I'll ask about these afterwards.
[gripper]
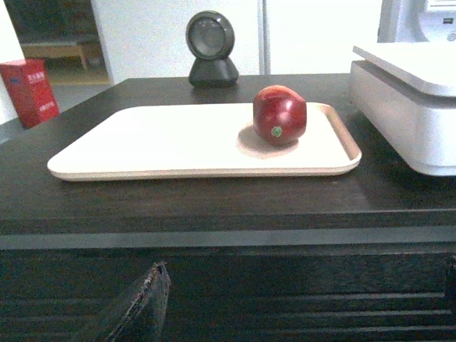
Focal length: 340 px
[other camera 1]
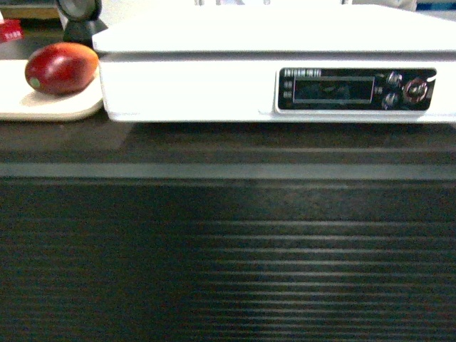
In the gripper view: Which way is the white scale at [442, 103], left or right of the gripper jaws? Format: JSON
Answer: {"answer": "right"}
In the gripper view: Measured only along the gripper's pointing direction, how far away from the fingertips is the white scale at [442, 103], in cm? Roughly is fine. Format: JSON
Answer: {"answer_cm": 19}
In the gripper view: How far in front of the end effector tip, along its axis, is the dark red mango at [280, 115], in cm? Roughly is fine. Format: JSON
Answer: {"answer_cm": 27}
